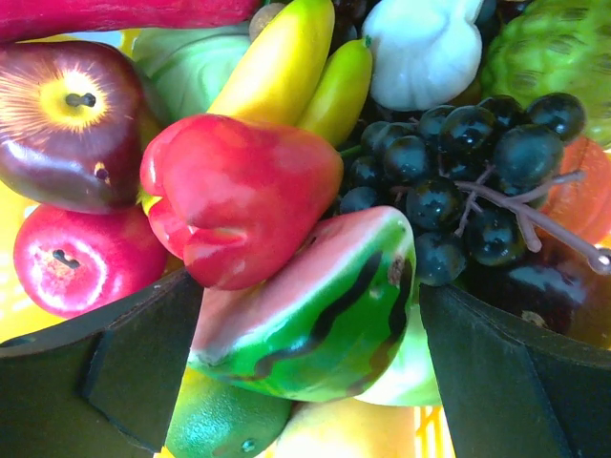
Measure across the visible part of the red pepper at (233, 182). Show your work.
Physical size ≈ 5.8 cm
Edge pixels: (175, 124), (298, 247)
Size in pixels = √((298 − 175)² + (247 − 124)²) = 174 px
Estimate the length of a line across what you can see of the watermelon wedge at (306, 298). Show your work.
Physical size ≈ 6.2 cm
Edge pixels: (287, 397), (322, 221)
Size in pixels = √((322 − 287)² + (397 − 221)²) = 179 px
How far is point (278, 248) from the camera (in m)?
0.121
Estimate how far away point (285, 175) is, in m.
0.121
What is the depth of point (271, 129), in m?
0.127
